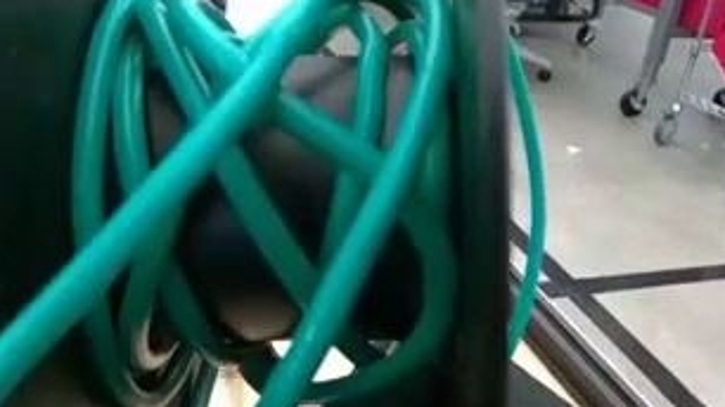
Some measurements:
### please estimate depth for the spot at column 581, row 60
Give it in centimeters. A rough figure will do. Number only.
412

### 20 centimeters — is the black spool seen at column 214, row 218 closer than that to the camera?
Yep.

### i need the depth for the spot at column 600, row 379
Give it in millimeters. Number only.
417

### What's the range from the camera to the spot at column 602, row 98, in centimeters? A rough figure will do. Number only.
356

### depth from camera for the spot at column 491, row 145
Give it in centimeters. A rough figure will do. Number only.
7

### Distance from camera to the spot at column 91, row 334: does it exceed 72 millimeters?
Yep.

